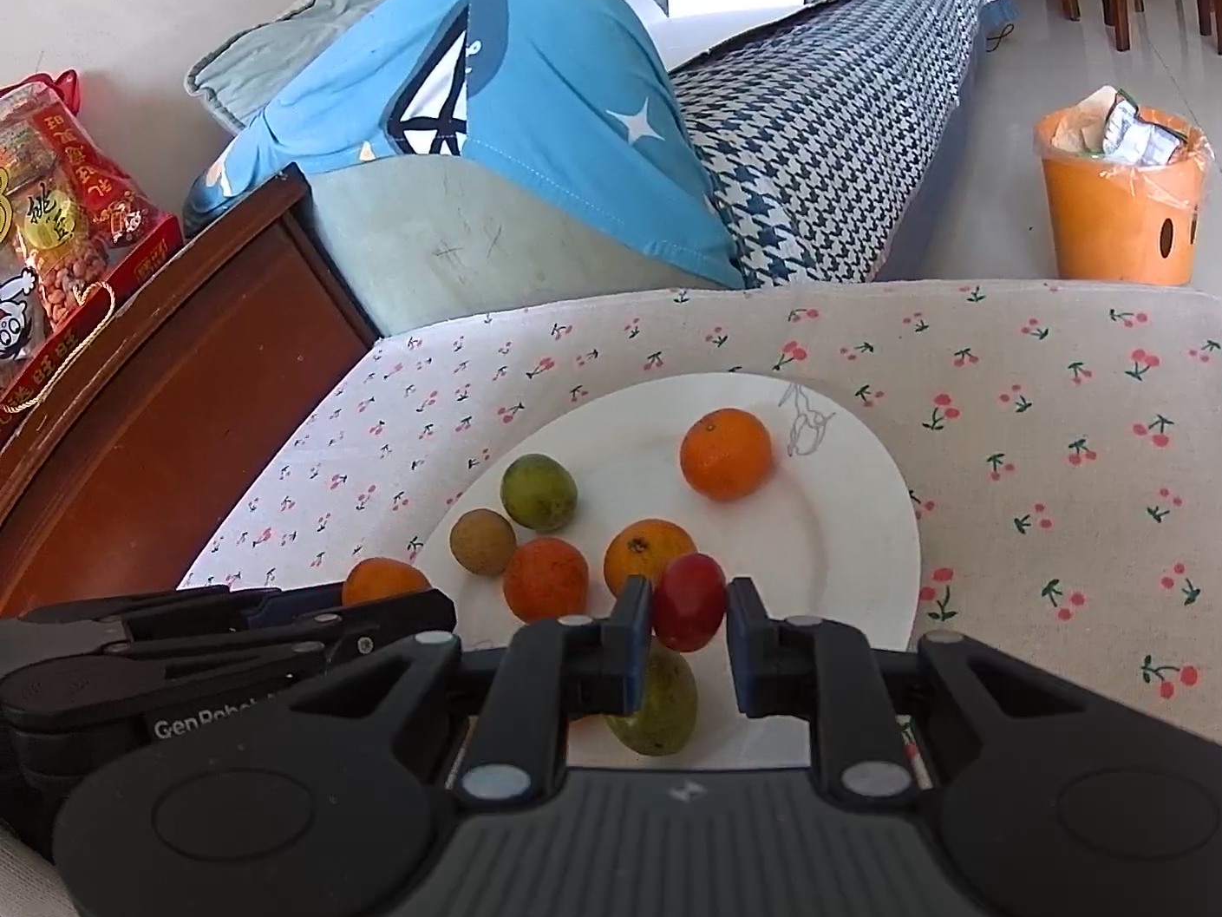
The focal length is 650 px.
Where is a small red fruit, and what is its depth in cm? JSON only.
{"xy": [689, 595], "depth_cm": 13.4}
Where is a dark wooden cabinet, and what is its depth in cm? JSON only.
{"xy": [174, 396], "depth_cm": 36.1}
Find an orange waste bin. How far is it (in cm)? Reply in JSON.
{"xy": [1119, 203], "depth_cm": 47.8}
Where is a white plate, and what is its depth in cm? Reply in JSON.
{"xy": [855, 515], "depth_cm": 20.1}
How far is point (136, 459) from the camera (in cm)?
33.5
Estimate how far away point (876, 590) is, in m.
0.18
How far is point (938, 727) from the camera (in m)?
0.07
